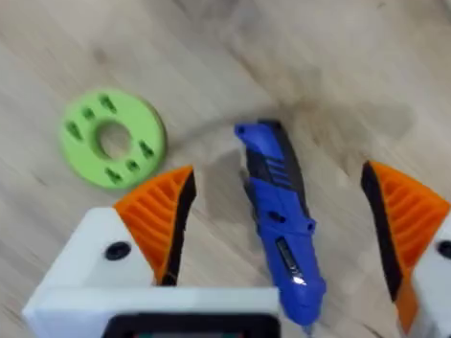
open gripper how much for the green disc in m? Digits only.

0.092

